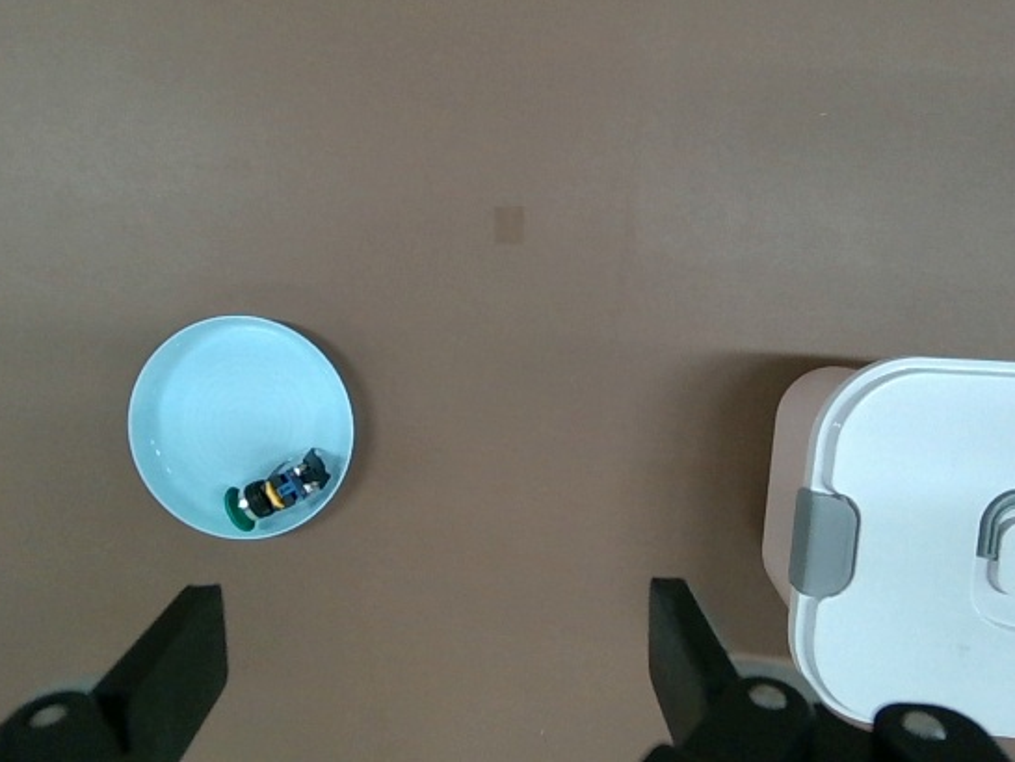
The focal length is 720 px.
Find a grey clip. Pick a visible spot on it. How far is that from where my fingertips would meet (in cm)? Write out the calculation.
Where the fingertips would meet: pixel (442, 596), depth ~ 16.4 cm
Grey clip: pixel (826, 541), depth ~ 44.1 cm
Forward = object depth - fingertip depth = 44.1 - 16.4 = 27.7 cm
Right of the fingertips ~ 21.9 cm
Down from the fingertips ~ 7.2 cm
Total distance = sqrt(forward**2 + right**2 + down**2) = sqrt(27.7**2 + 21.9**2 + 7.2**2) = 36.0 cm
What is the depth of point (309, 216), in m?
0.586
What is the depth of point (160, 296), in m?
0.594
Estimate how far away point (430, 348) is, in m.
0.593
